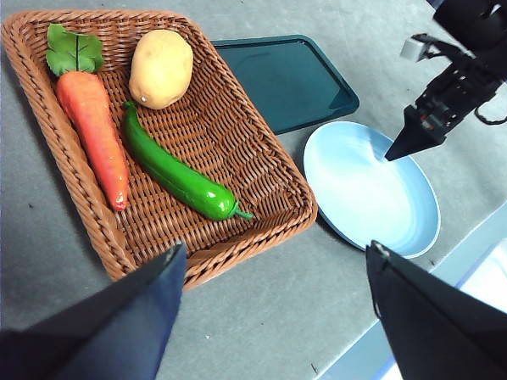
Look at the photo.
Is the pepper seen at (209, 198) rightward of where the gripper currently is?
No.
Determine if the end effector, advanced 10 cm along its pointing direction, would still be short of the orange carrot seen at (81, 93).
Yes.
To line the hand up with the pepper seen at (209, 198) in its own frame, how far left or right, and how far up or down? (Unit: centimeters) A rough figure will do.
Left 6 cm, down 7 cm.
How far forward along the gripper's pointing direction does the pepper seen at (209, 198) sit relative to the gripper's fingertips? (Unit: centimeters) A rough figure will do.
About 20 cm.
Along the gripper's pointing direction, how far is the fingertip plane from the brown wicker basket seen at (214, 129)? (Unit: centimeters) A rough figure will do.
About 30 cm.
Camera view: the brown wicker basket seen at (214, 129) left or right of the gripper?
Left.
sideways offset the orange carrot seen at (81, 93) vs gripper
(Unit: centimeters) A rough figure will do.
Left 17 cm.
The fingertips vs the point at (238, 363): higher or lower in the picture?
Higher.
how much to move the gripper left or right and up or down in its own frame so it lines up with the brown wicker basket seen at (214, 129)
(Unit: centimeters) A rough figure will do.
Left 7 cm, down 3 cm.
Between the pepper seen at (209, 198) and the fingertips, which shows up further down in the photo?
The fingertips.
